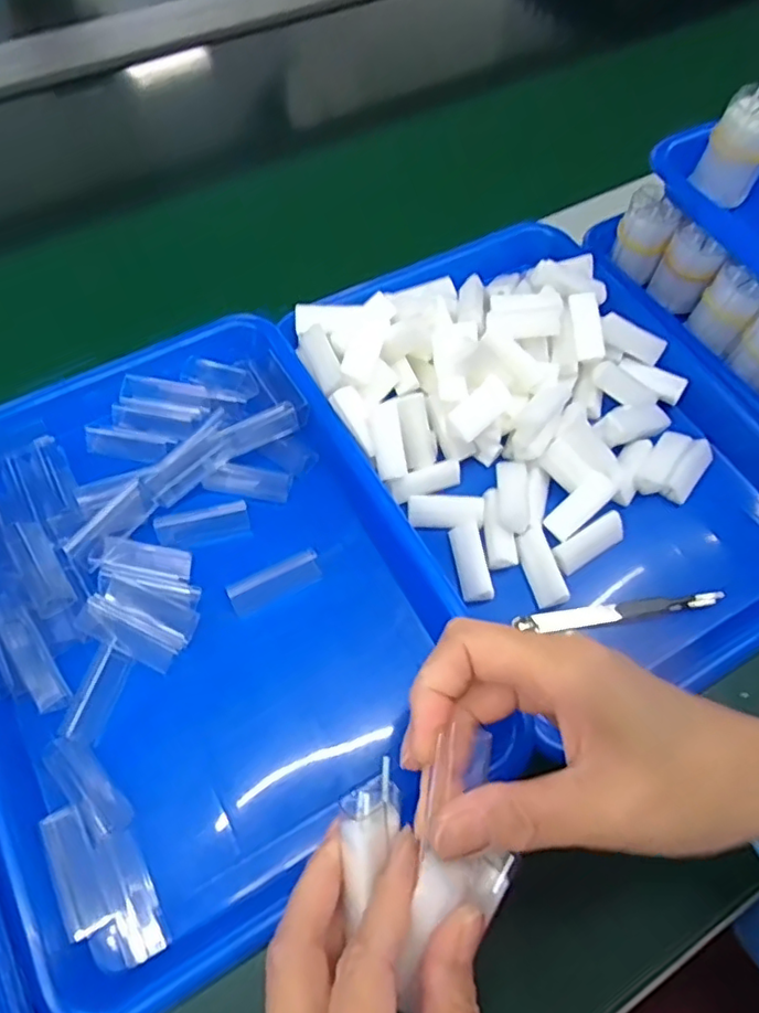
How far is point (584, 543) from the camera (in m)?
0.38
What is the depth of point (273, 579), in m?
0.37
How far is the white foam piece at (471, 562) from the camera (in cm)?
38.0
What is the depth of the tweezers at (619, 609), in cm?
37.1
